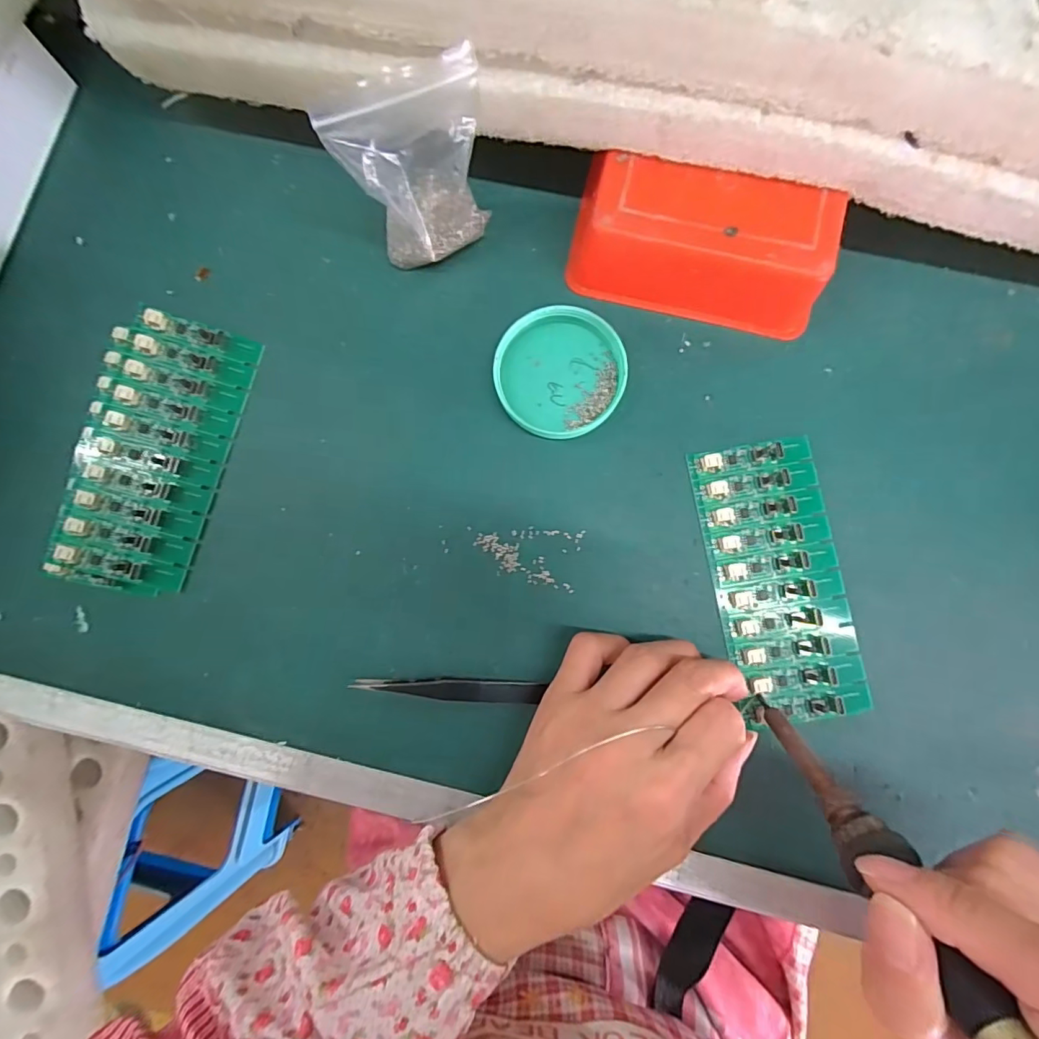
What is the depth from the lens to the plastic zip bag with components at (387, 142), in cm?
22.9
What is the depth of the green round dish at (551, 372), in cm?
25.4
